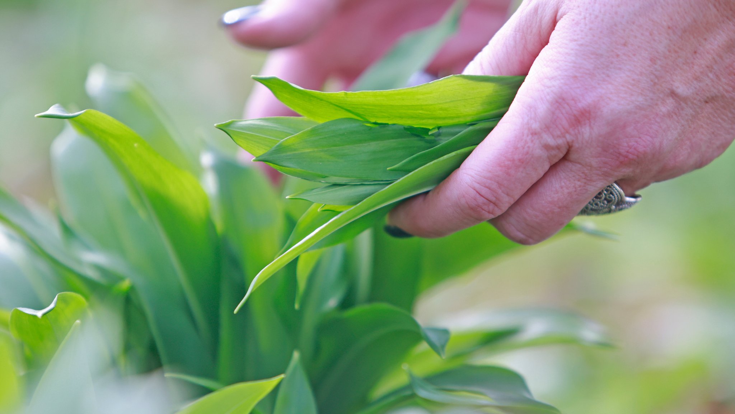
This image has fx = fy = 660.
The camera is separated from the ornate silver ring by 0.23 m.
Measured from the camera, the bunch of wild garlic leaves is 0.21 m away.
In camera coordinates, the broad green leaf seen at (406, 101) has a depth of 0.20 m.
